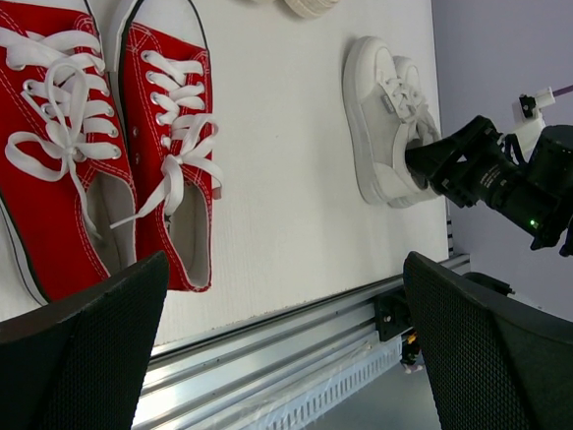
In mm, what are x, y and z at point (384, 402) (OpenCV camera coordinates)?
(150, 286, 586)

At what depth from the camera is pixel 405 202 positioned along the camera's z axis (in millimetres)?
605

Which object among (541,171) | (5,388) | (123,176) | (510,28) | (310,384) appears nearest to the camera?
(5,388)

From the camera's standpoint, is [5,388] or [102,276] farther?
[102,276]

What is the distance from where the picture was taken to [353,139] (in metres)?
0.550

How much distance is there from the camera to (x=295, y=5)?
0.439 metres

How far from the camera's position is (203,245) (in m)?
0.293

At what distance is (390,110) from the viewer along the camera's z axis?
1.708 ft

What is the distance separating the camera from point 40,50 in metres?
0.228

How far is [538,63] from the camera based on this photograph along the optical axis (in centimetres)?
74.9

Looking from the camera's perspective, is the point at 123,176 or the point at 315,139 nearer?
the point at 123,176

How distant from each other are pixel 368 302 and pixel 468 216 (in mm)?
439

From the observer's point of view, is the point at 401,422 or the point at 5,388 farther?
the point at 401,422

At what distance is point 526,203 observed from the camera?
419 mm

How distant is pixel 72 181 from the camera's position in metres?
0.241

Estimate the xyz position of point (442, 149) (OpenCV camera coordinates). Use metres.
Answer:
(0.197, -0.083, 0.479)

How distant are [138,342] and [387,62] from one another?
0.531 m

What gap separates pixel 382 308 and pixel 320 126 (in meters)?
0.283

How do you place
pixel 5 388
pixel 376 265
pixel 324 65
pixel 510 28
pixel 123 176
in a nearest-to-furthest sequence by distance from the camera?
pixel 5 388
pixel 123 176
pixel 324 65
pixel 376 265
pixel 510 28

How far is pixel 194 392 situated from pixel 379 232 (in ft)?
1.183

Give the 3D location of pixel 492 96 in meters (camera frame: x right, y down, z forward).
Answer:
(0.444, -0.253, 0.811)

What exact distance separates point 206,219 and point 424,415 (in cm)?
59.6

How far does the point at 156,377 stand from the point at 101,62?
0.249 meters
